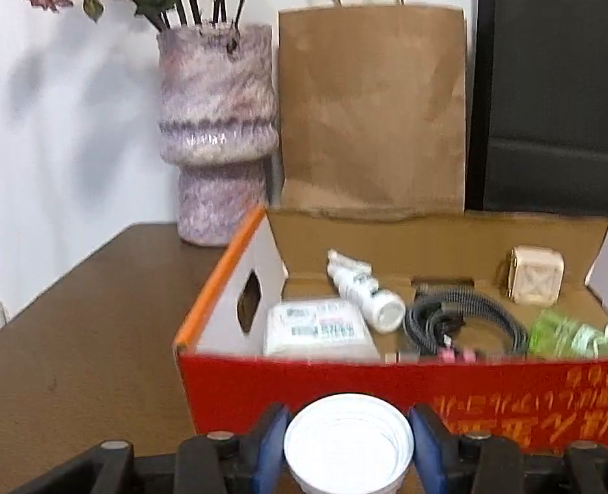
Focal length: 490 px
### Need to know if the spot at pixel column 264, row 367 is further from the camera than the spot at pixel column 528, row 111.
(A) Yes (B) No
B

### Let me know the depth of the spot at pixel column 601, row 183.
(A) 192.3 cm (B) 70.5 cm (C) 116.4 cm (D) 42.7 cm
D

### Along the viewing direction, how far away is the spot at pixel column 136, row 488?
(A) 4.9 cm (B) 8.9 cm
B

